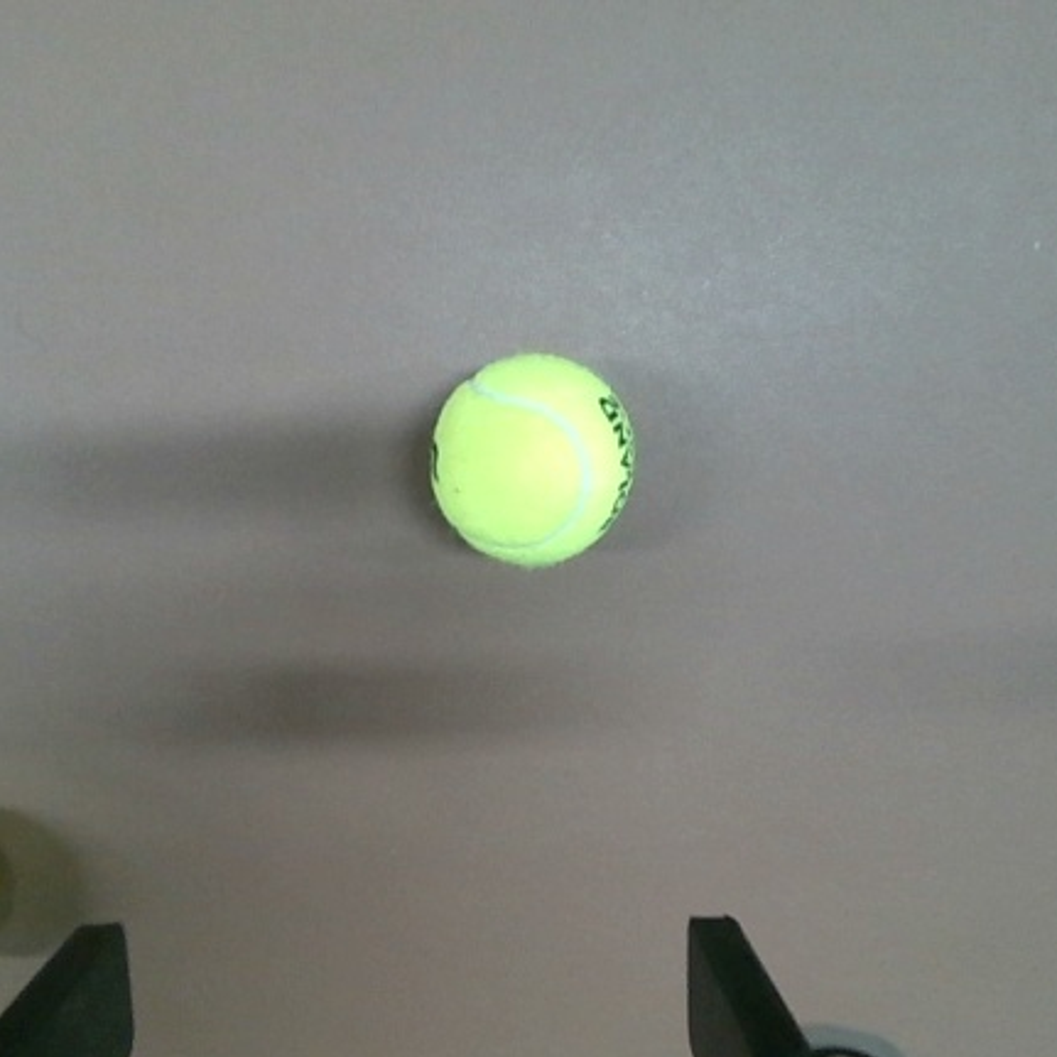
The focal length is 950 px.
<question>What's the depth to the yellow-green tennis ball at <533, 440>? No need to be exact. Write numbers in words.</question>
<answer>Two hundred eighty-five millimetres.</answer>
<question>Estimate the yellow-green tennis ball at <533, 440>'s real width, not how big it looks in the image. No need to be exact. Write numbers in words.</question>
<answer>Sixty-three millimetres.</answer>
